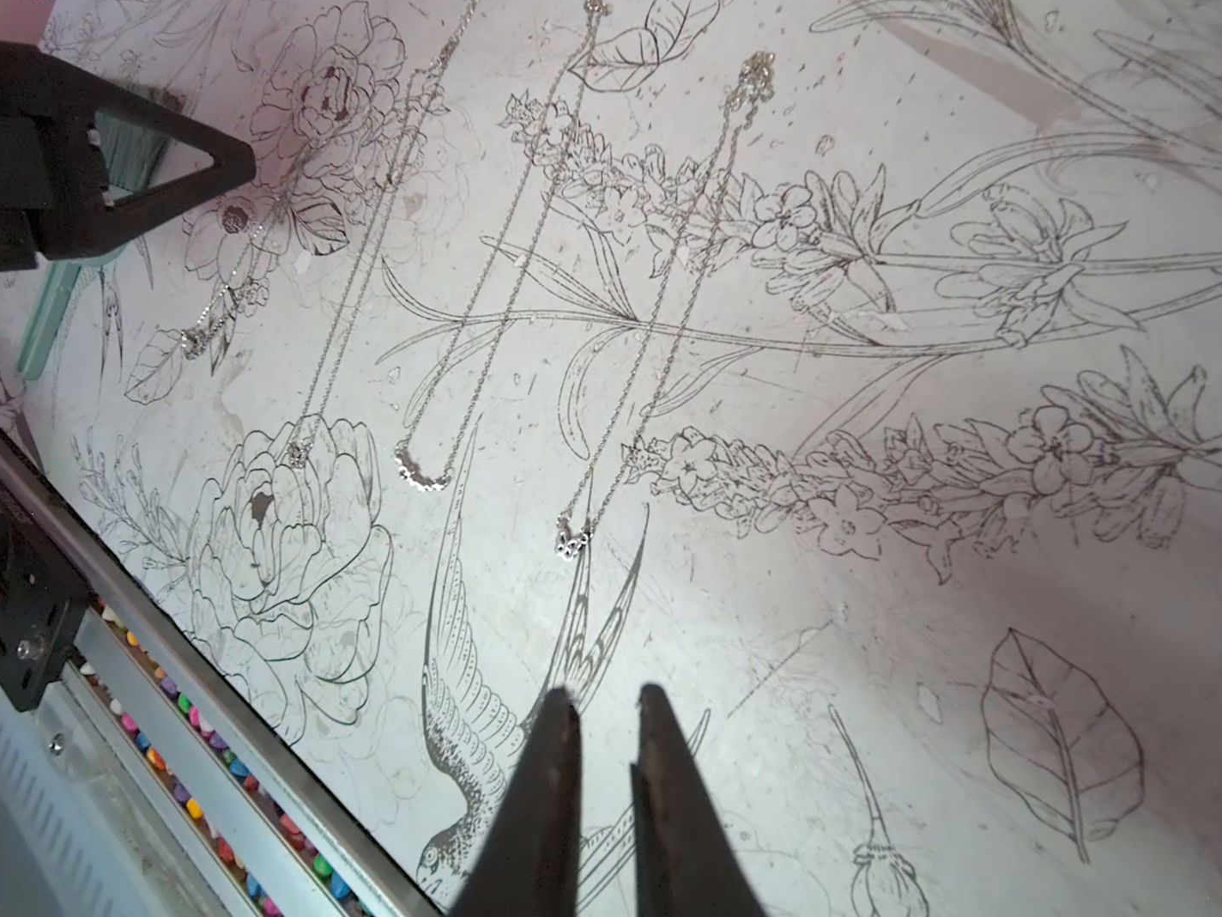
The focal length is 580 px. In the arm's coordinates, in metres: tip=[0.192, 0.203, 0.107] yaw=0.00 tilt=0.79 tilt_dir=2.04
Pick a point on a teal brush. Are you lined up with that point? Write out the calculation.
Teal brush: at (130, 146)
Spot straight below the gripper: (732, 631)
Gap right in the picture ≈ -0.356 m
Gap up in the picture ≈ 0.242 m
Picture right, in the arm's axes = (cos(yaw), sin(yaw)) = (cos(0.00), sin(0.00)) = (1.000, 0.000)
Picture up, in the arm's axes = (-sin(yaw), cos(yaw)) = (0.000, 1.000)
Move = gap right × picture right + gap up × picture up = -0.356 × (1.000, 0.000) + 0.242 × (0.000, 1.000) = (-0.356, 0.242) m
Goal = tip + move = (0.192, 0.203) + (-0.356, 0.242) = (-0.164, 0.445) m
Length of the move = √((-0.356)² + 0.242²) = 0.430 m
Lined up (within 0.02 m)? 0.430 ≥ 0.02, so no
